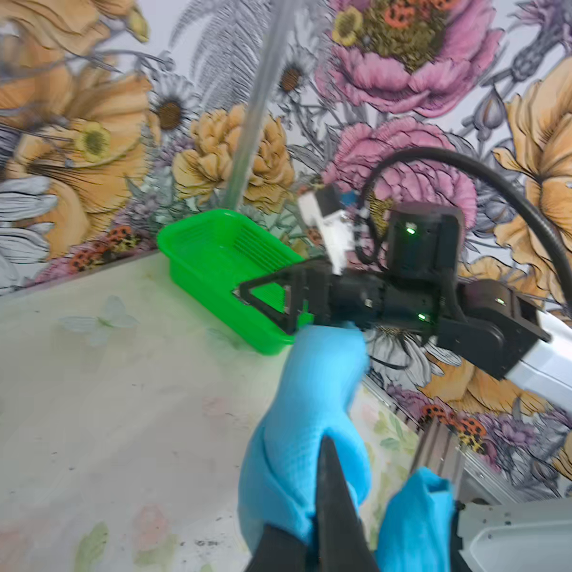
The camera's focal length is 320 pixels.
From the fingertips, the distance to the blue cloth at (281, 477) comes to 0.018 m.
